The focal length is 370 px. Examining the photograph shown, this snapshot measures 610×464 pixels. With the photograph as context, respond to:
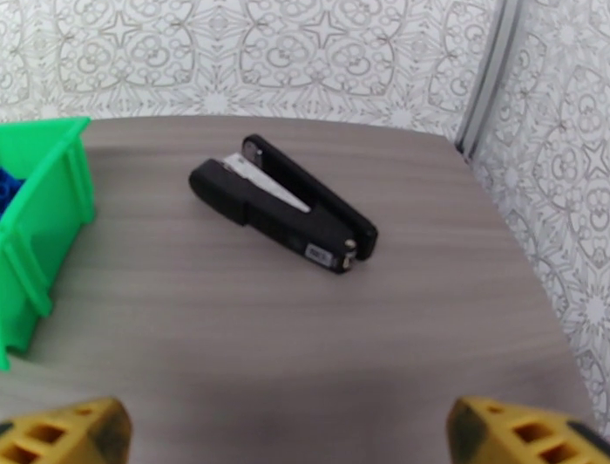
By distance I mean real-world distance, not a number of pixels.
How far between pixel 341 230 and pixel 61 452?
0.21 meters

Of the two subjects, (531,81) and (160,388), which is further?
(531,81)

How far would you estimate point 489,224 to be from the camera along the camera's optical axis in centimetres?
32.5

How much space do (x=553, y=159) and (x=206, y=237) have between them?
1.228 ft

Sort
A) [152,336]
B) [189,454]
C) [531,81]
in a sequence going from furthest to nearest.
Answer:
[531,81] > [152,336] > [189,454]

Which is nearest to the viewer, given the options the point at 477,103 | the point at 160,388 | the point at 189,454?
the point at 189,454

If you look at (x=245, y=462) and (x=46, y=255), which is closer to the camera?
(x=245, y=462)

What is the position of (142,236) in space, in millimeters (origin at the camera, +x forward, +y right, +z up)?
(253, -121, -3)

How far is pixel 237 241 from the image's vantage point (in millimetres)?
263

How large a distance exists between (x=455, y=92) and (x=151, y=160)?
0.40 m

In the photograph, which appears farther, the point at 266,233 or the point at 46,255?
the point at 266,233

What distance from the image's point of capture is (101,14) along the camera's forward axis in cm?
31.9

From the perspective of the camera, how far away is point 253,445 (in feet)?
0.52

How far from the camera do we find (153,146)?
0.35 meters

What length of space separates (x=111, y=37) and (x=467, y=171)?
1.506 feet

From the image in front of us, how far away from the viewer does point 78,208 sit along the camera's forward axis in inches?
9.33

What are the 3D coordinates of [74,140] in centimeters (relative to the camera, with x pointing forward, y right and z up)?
(20.5, -15.6, 6.4)

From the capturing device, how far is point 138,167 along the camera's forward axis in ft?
1.04

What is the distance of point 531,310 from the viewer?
25.1cm

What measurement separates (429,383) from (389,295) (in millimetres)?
70

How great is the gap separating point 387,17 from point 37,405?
1.617ft

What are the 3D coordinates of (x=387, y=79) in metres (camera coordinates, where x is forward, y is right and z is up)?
(0.429, 0.106, 0.194)

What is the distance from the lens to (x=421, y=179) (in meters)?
0.36
